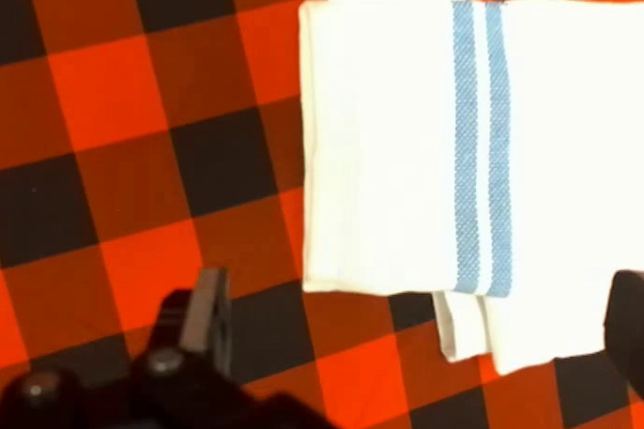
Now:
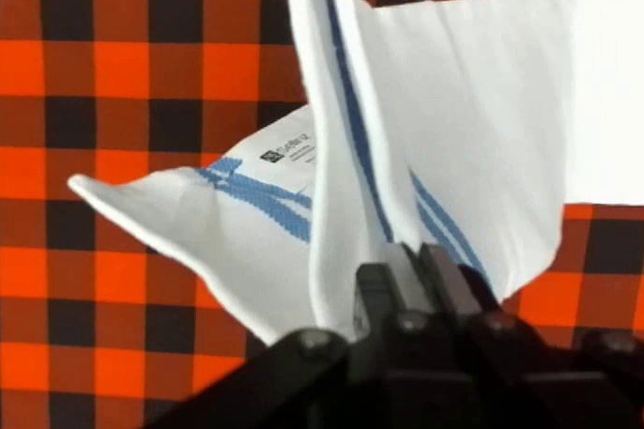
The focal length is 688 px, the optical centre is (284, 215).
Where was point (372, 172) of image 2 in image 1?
moved
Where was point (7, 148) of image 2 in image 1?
out of view
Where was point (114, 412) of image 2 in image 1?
out of view
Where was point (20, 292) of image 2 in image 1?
out of view
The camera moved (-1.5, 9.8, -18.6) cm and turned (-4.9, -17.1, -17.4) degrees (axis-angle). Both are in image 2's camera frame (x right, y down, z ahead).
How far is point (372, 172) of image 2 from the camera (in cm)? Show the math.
Match in image 1: it moved, so can't triangulate
Depth by eye ≈ 17.4 cm
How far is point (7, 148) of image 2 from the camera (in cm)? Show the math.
Match in image 1: out of view, so can't triangulate
Depth by eye ≈ 52.7 cm
